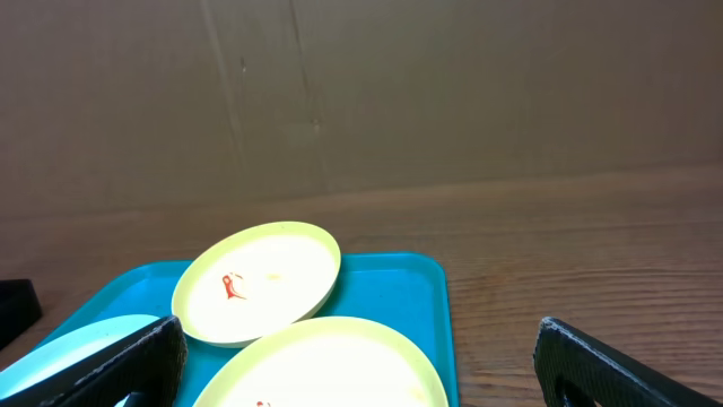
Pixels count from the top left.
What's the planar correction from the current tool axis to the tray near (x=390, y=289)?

Right: 33mm and down: 177mm.

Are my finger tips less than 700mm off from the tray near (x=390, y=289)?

Yes.

